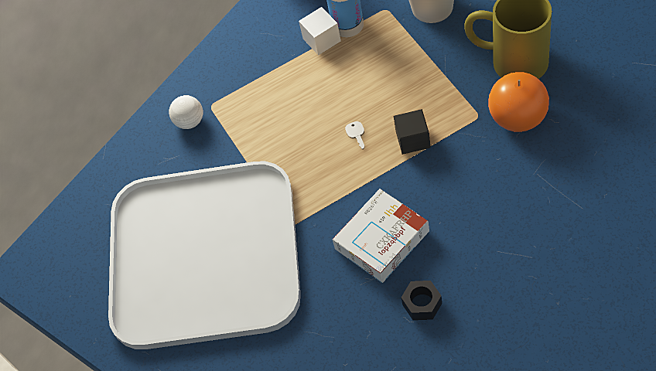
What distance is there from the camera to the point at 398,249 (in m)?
1.214

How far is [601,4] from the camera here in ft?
4.562

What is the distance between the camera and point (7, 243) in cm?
176.1

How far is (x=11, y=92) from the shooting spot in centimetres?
160.6

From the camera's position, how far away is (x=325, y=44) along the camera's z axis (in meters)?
1.402

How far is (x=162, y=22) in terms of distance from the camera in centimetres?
182.7

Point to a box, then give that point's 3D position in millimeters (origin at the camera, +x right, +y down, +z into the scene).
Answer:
(380,235), at (61, 57, 1227)

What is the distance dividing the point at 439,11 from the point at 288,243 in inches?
14.68

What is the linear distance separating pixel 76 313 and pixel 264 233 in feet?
0.786

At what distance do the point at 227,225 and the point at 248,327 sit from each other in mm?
144

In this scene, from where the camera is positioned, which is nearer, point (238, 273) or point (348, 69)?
point (238, 273)

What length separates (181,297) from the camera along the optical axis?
1245mm

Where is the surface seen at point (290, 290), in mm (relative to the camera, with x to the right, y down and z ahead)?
(-43, 120, 1230)

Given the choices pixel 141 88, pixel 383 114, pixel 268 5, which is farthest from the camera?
pixel 141 88

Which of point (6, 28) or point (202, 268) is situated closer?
point (202, 268)

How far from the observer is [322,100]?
4.495 feet

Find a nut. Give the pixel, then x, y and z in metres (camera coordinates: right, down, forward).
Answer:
(417, 291), at (0.100, 0.118, 1.199)

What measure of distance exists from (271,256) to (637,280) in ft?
1.361

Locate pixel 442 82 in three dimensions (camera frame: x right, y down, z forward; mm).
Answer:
(145, -131, 1359)
